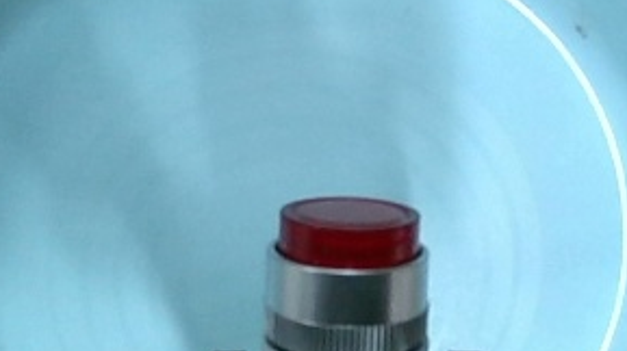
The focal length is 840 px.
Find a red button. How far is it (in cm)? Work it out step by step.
Location: (326, 232)
Edges: (280, 232), (417, 232)
Apparent size = 417 - 280 = 137 px
True size: about 2.2 cm
Depth = focal length * true size / apparent size = 840 * 2.2 / 137 = 13.5 cm
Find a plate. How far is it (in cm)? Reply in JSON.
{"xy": [205, 33], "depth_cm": 16.9}
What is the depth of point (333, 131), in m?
0.18
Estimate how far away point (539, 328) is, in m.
0.20
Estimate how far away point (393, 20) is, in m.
0.17
